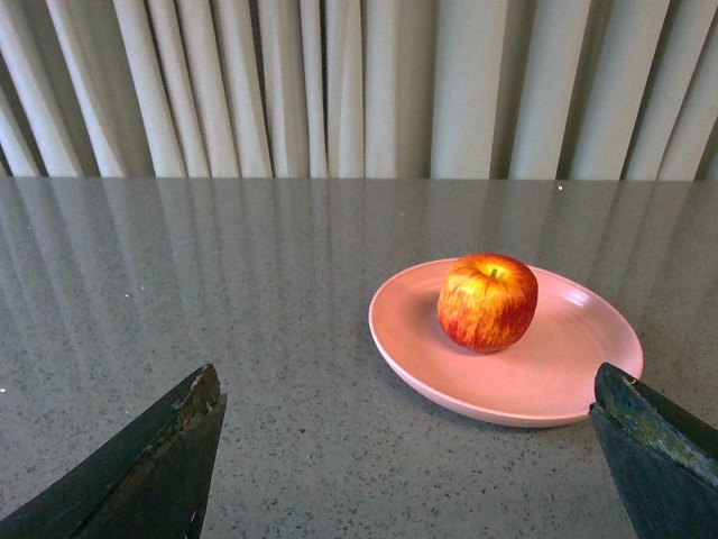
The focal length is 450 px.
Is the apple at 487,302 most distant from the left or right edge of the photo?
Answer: left
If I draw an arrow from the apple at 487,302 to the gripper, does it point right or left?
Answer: left
